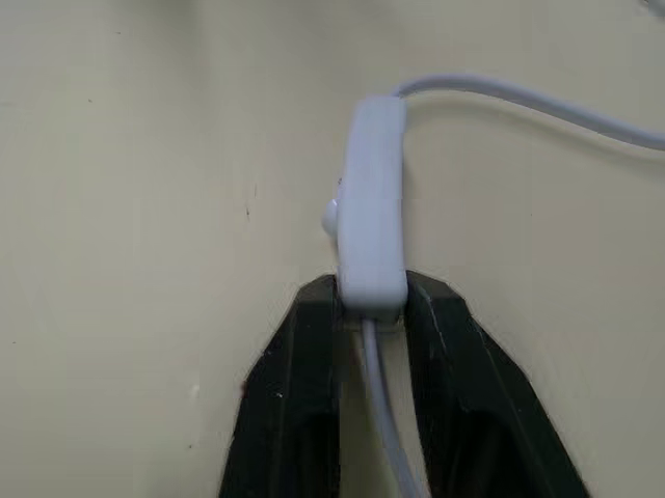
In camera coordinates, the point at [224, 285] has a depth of 11 cm.
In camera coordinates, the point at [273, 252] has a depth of 11 cm.
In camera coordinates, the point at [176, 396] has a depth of 10 cm.
